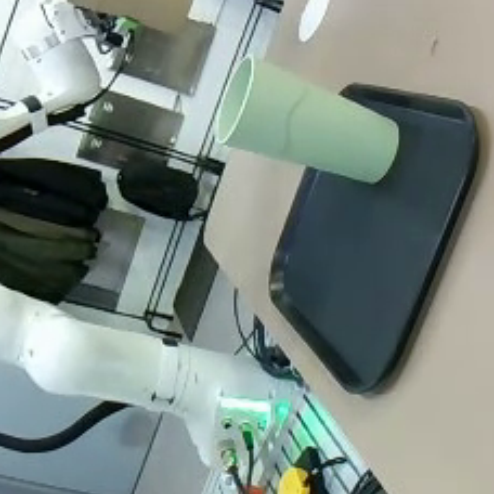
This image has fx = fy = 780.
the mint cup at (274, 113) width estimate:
2.8 in
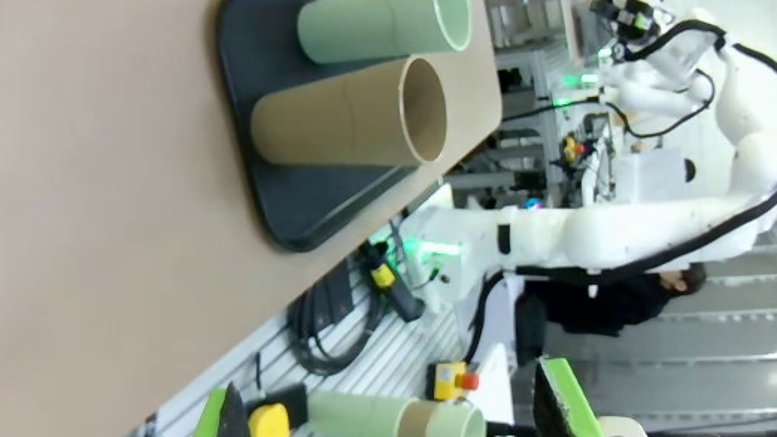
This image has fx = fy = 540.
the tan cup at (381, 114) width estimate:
2.8 in
